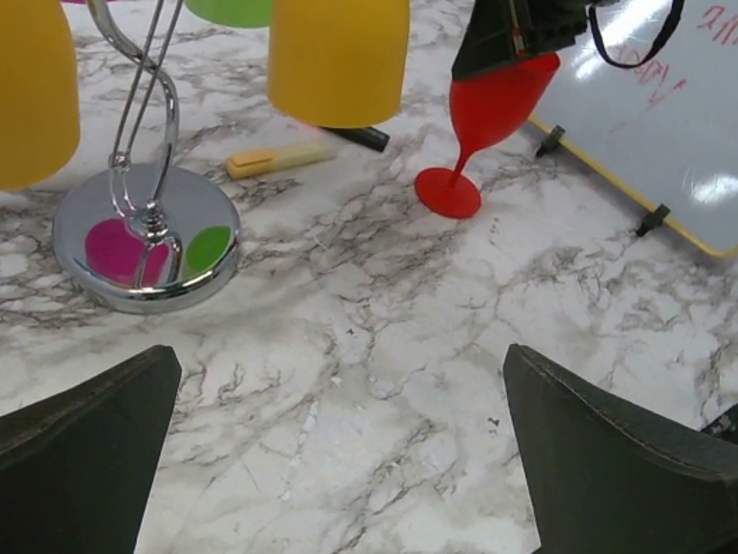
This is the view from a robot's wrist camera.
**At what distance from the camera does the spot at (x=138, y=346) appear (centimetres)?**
The spot at (x=138, y=346) lies at roughly 40 cm from the camera.

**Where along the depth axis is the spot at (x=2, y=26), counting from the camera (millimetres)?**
The spot at (x=2, y=26) has a depth from the camera of 205 mm.

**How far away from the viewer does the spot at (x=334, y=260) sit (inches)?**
The spot at (x=334, y=260) appears at a camera distance of 20 in.

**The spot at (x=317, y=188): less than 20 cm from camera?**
no

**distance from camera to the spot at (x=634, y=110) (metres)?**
The range from the camera to the spot at (x=634, y=110) is 0.64 m.

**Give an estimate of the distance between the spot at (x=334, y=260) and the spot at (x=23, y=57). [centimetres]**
The segment joining the spot at (x=334, y=260) and the spot at (x=23, y=57) has a length of 31 cm.

